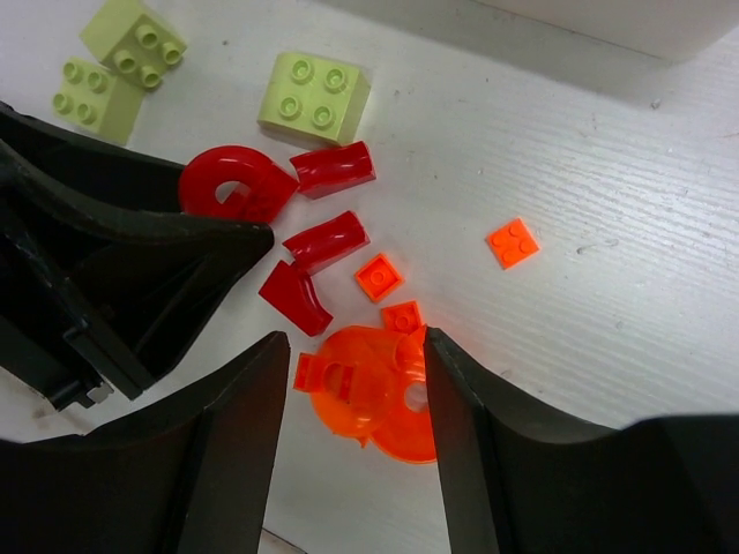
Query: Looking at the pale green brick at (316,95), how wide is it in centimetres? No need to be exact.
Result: 4 centimeters
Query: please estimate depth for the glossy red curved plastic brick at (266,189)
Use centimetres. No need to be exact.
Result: 20 centimeters
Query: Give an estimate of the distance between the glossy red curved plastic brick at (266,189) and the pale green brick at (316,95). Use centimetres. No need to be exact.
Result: 5 centimeters
